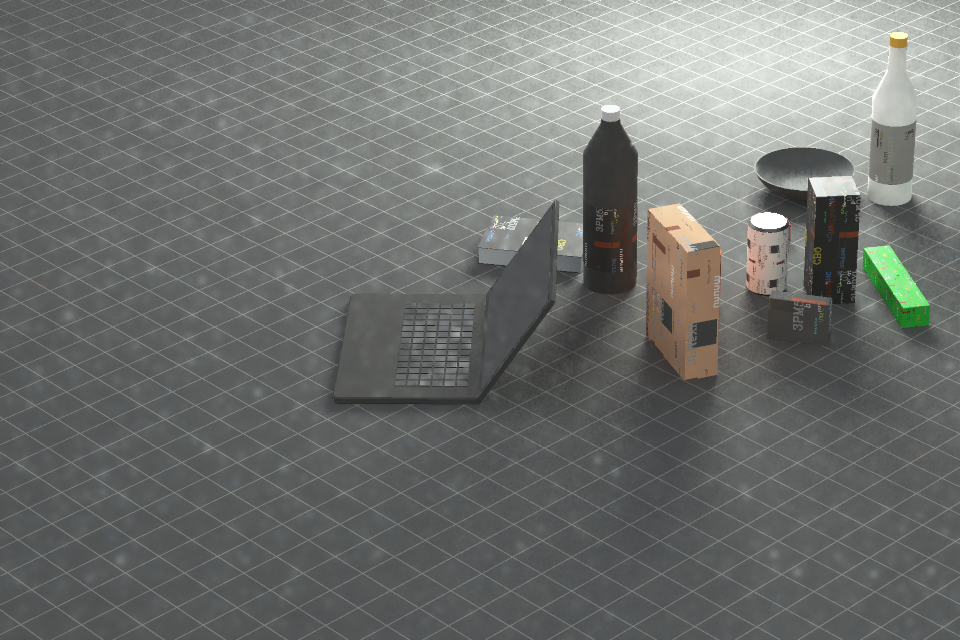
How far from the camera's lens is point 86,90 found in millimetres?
5163

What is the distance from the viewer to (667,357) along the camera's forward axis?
13.819ft

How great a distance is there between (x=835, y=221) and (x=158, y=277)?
111.7 centimetres

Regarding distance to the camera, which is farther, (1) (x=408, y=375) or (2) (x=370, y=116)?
(2) (x=370, y=116)

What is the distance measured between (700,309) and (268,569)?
0.812m

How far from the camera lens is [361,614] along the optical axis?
363.5 centimetres

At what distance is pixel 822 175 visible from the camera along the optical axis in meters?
4.761

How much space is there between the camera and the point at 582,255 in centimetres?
448.0

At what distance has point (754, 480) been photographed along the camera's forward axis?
3909 millimetres

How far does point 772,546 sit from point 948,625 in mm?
289

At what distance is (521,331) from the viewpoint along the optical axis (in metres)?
4.073

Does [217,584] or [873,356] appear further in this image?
[873,356]

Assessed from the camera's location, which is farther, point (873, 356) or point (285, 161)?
point (285, 161)

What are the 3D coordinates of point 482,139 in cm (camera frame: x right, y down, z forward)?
(0.5, -32.9, 493.7)

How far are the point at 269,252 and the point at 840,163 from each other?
3.337 ft

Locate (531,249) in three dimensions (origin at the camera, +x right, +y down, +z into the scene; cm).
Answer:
(8.1, -11.1, 427.7)

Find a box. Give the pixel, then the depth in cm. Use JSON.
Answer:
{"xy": [832, 238], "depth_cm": 430.7}

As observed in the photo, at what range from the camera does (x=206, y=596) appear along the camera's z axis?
367.9 centimetres
